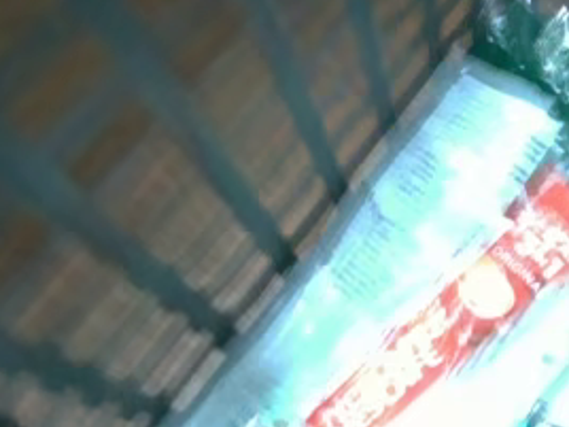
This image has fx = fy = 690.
Tell me how far into the scene the point at (548, 353) sits, measured from the camera. Use a full sentence.
Answer:
The point at (548, 353) is at a depth of 9.0 in.
How far does the camera sit from the point at (98, 194)? Use a full sentence.
Answer:
The camera depth at the point at (98, 194) is 6.9 in.
how far between the point at (548, 353) and the point at (353, 415)
Use a full sentence.
Answer:
A straight line from the point at (548, 353) to the point at (353, 415) would be 2.8 in long.
distance from camera to the point at (35, 321)? Use a full sentence.
Answer:
The point at (35, 321) lies at roughly 7.2 in from the camera.
Where along the depth axis is the point at (544, 334), counting from the camera? Use a full sentence.
Answer:
In this image, the depth of the point at (544, 334) is roughly 9.0 in.
Which is the far one, the point at (158, 86) or the point at (311, 207)? Use a full sentence.
Answer:
Of the point at (158, 86) and the point at (311, 207), the one with the larger depth is the point at (311, 207).
Estimate depth: the point at (353, 415). Use a full sentence.
Answer:
The estimated depth of the point at (353, 415) from the camera is 9.0 in.
